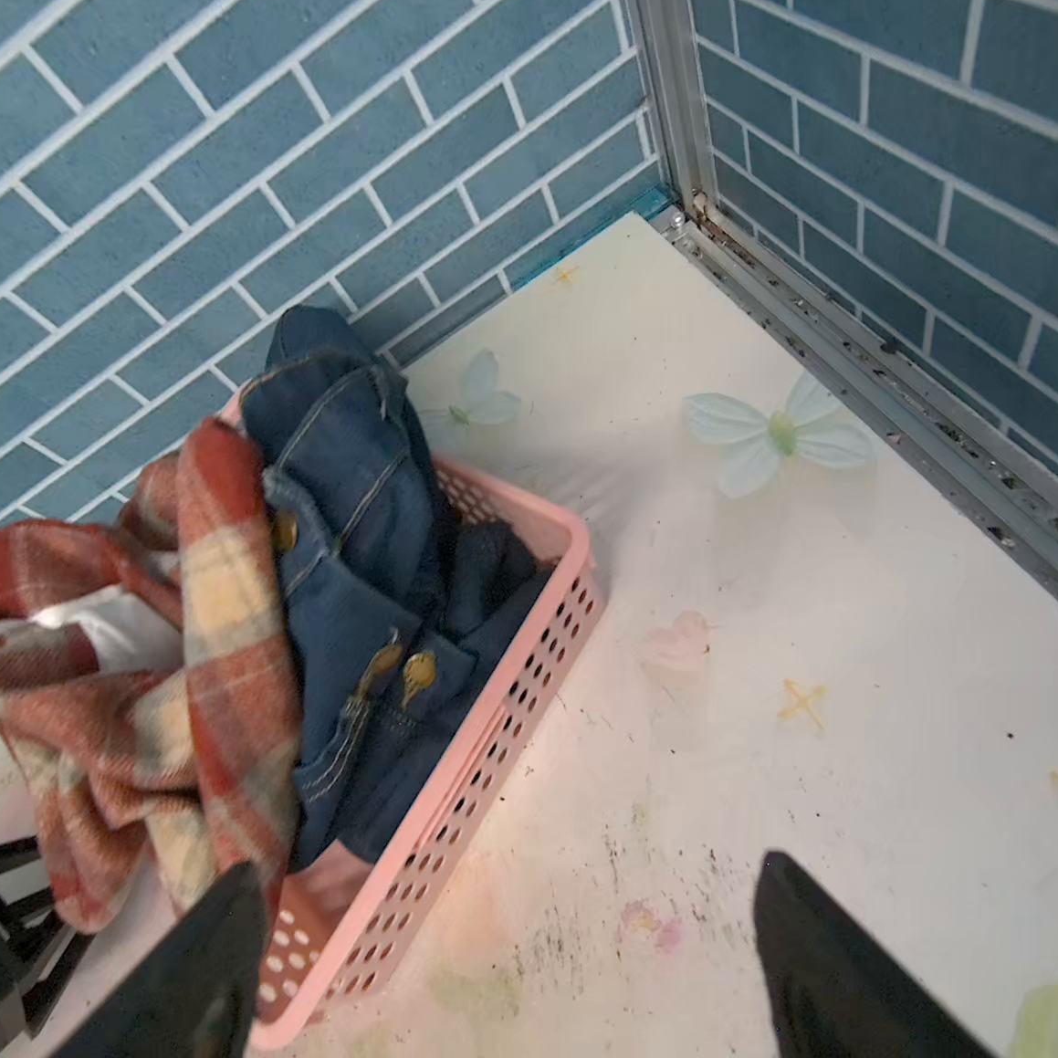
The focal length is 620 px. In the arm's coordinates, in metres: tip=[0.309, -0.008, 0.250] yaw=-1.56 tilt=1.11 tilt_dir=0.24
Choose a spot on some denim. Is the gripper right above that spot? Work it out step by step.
Denim: at (396, 581)
Where the gripper would land: (717, 944)
Offset right in the image ≈ -0.114 m
Offset up in the image ≈ 0.145 m
Image right, in the arm's axes = (cos(yaw), sin(yaw)) = (cos(-1.56), sin(-1.56)) = (0.011, -1.000)
Image up, in the arm's axes = (-sin(yaw), cos(yaw)) = (1.000, 0.011)
Move = offset right × image right + offset up × image up = -0.114 × (0.011, -1.000) + 0.145 × (1.000, 0.011) = (0.144, 0.116) m
Goal = tip + move = (0.309, -0.008) + (0.144, 0.116) = (0.453, 0.108) m
Distance to move = √(0.144² + 0.116²) = 0.185 m
Lined up (within 0.02 m)? 0.185 ≥ 0.02, so no
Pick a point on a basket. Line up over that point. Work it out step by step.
Basket: at (329, 964)
Where the gripper would land: (717, 944)
Offset right in the image ≈ -0.159 m
Offset up in the image ≈ -0.006 m
Image right, in the arm's axes = (cos(yaw), sin(yaw)) = (cos(-1.56), sin(-1.56)) = (0.011, -1.000)
Image up, in the arm's axes = (-sin(yaw), cos(yaw)) = (1.000, 0.011)
Move = offset right × image right + offset up × image up = -0.159 × (0.011, -1.000) + (-0.006) × (1.000, 0.011) = (-0.008, 0.159) m
Goal = tip + move = (0.309, -0.008) + (-0.008, 0.159) = (0.301, 0.151) m
Distance to move = √((-0.008)² + 0.159²) = 0.159 m
Lined up already (within 0.02 m)? 0.159 ≥ 0.02, so no
